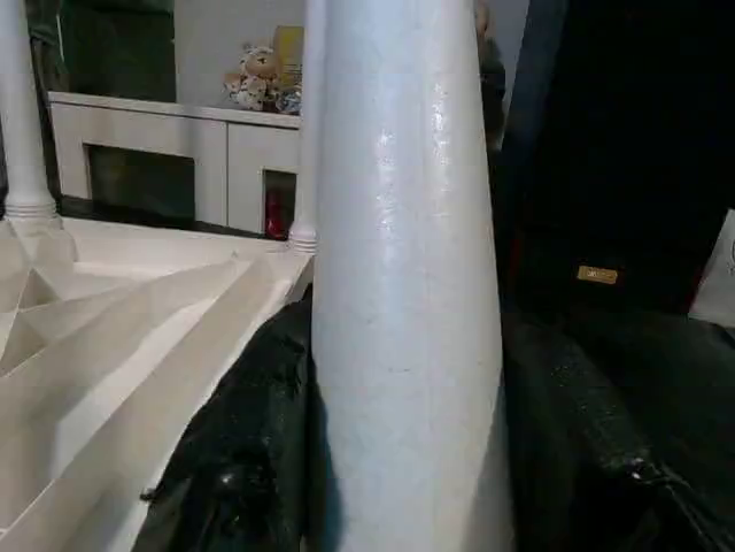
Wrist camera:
How far is the surface at x=465, y=110 from the held leg at x=402, y=289? Approximately 1.7 in.
How far is the surface at x=418, y=308 from the surface at x=368, y=91? Approximately 1.9 in.
How far is the surface at x=449, y=507 from the surface at x=283, y=251? Approximately 25.2 in.
How far is the surface at x=383, y=181 from the surface at x=420, y=136? Approximately 0.5 in.
